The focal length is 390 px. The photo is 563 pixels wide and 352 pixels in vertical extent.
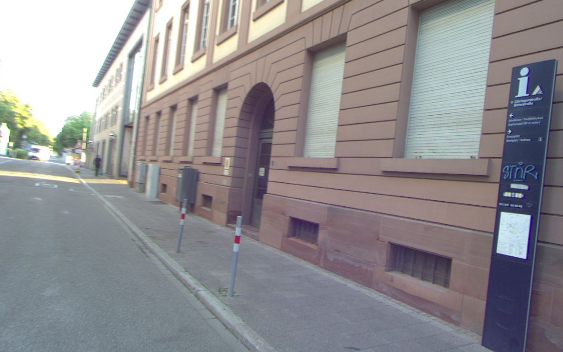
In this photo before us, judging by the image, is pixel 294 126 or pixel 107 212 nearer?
pixel 294 126

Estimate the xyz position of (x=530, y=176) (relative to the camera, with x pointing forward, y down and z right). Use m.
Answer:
(3.97, 0.01, 2.41)

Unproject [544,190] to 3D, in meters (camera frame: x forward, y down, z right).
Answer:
(3.88, 0.14, 2.49)

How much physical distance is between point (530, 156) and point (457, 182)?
1.05m

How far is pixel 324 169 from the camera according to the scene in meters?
7.27

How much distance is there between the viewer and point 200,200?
12.8 meters

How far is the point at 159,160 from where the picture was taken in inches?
721

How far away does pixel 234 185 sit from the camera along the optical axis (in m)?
10.9

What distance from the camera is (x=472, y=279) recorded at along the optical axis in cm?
462

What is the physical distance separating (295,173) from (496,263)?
448 centimetres

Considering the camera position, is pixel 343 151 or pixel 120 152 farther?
pixel 120 152

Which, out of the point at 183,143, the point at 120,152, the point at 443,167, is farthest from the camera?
the point at 120,152

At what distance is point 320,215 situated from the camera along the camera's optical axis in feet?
23.5

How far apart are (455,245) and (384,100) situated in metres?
2.41

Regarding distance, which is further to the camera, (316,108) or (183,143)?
(183,143)

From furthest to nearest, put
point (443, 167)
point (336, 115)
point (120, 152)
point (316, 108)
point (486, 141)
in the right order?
point (120, 152) → point (316, 108) → point (336, 115) → point (443, 167) → point (486, 141)

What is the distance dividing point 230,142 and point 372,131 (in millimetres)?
5721

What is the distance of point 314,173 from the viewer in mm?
7556

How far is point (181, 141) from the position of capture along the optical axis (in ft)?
50.8

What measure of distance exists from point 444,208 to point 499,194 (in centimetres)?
70

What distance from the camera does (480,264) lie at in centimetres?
456

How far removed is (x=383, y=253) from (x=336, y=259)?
3.41 feet

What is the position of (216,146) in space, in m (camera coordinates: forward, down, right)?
(12.71, -0.91, -2.12)
